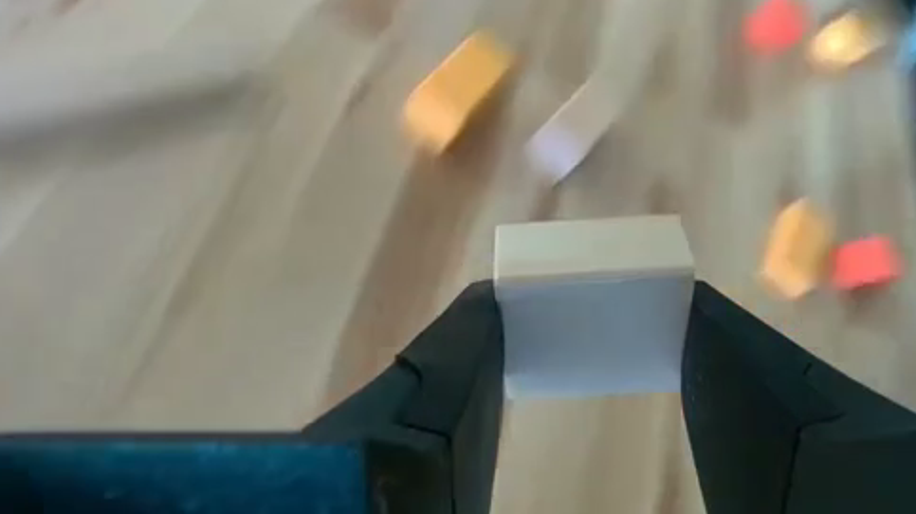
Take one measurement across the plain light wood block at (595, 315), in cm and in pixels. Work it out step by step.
Physical span: about 3.0 cm
Opposite edges: (591, 220), (599, 395)
Apparent span = sqrt((599 - 591)^2 + (395 - 220)^2) = 175 px
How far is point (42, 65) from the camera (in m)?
0.279
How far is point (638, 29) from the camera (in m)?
0.465
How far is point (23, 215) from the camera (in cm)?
25.2
